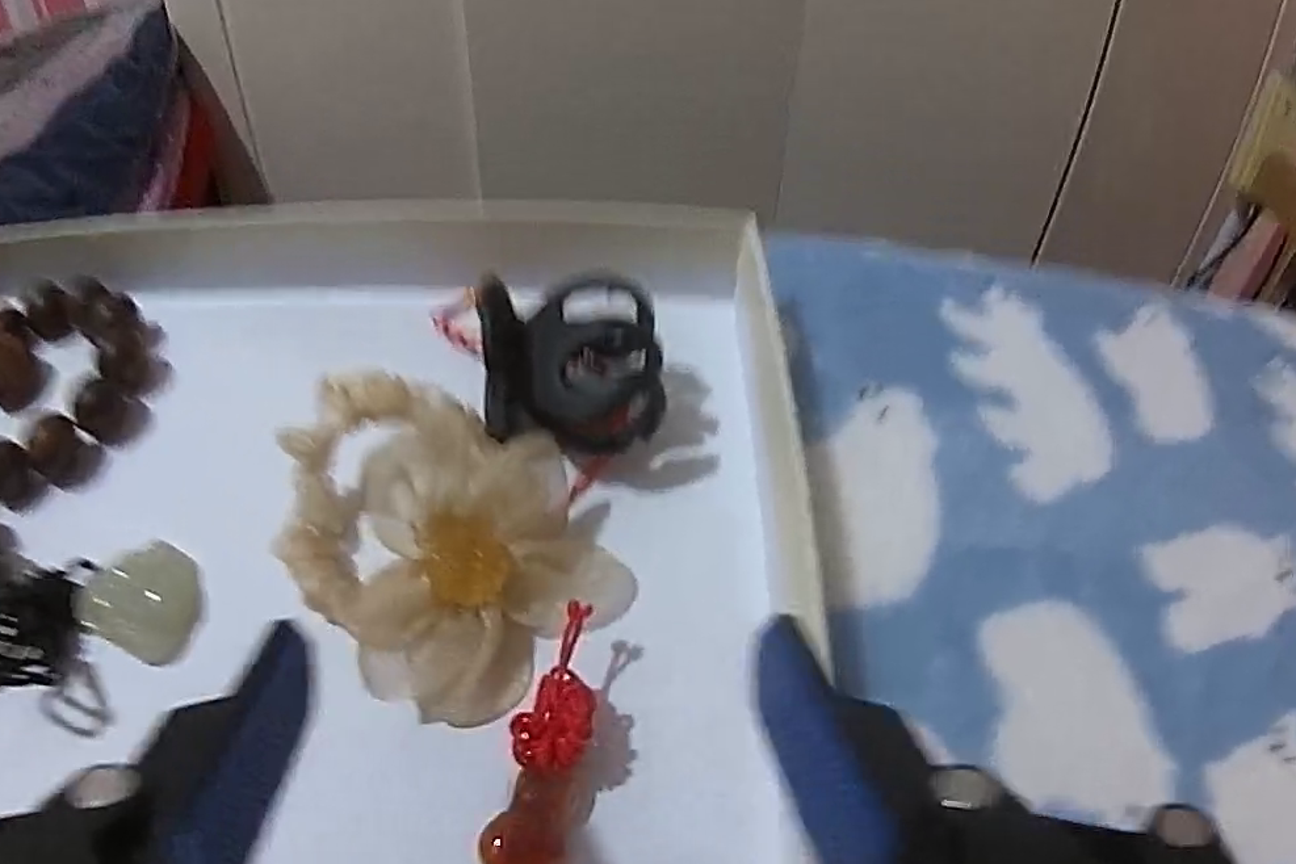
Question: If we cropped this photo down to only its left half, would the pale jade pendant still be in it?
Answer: Yes

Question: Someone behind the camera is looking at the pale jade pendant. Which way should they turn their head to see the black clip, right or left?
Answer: Right

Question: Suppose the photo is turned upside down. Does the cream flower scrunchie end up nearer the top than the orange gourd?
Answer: No

